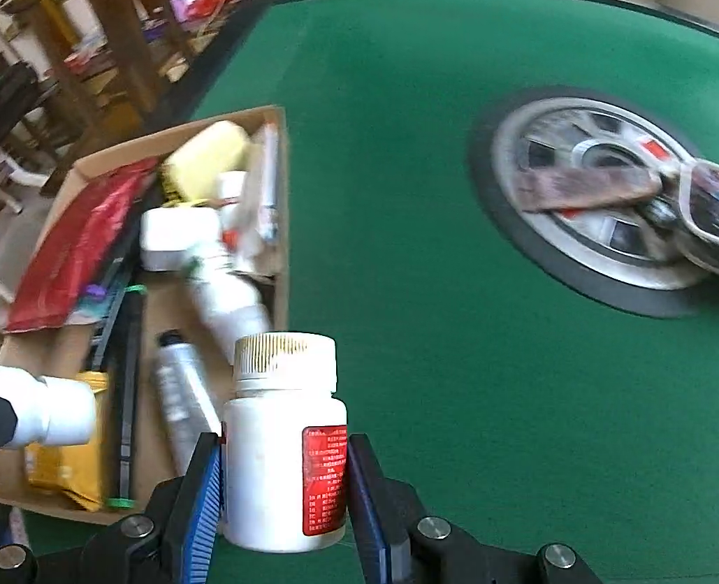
(1) How distant is pixel (80, 345) from pixel (267, 573)? (Unit: centimetres)
Solution: 20.8
(2) How distant is pixel (117, 362) from pixel (140, 269)? (Unit: centimetres)
Solution: 6.8
(3) How distant is pixel (171, 153) from pixel (479, 305)? (Unit: centimetres)
Solution: 27.6
(4) Give the depth of pixel (154, 522) relative to the camera. (Unit: centimetres)
Solution: 7.4
(5) For this image, determine the depth of pixel (117, 362). (Unit: centimetres)
Solution: 23.5
(6) what is distance of pixel (80, 345) to the camera
(Unit: centimetres)
Solution: 26.1
(7) Say whether pixel (267, 573) is located less than 11 centimeters from the camera that shot this.
Solution: No
(8) How far off is pixel (171, 153) from whoever took this picture? (Unit: centimetres)
Solution: 33.1
